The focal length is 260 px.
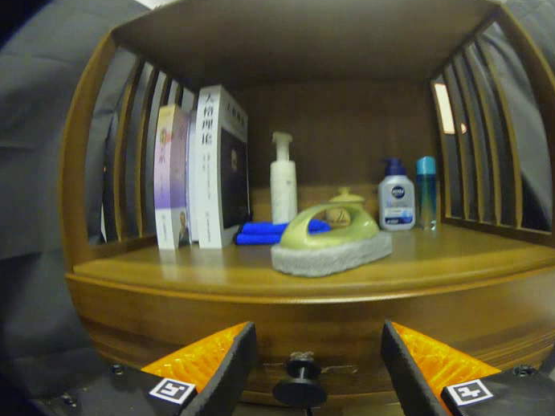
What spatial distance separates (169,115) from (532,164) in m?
0.490

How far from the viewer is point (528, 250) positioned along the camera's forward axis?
0.176 meters

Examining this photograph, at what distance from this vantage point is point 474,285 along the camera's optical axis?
147mm

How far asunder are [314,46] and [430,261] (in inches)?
16.71

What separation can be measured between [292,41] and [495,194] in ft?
1.383

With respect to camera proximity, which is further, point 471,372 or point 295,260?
point 295,260

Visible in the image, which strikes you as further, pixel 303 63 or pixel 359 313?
pixel 303 63

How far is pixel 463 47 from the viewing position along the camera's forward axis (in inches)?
10.93

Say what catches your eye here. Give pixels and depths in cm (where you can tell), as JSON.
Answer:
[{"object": "white-and-blue bottle", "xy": [397, 197], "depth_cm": 40.3}, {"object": "green-handled scrub brush", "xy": [332, 238], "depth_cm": 21.7}, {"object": "round dark knob", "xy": [300, 383]}, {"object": "blue cloth", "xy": [265, 229], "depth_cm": 37.6}, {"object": "countertop stand books", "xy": [208, 169], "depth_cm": 35.3}, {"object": "white pump bottle", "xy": [283, 179], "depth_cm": 42.6}]

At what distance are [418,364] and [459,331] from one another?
0.352ft

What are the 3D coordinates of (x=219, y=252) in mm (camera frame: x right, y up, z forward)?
(-74, -62, 320)

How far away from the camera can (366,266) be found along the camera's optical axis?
0.218 metres

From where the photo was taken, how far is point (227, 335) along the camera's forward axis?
12.8 centimetres

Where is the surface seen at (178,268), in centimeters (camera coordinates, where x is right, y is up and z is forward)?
(-10.3, -6.8, 25.0)

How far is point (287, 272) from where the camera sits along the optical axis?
215mm

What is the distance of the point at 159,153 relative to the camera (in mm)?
351

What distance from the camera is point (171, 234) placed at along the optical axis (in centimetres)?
35.0

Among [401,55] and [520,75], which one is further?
[401,55]
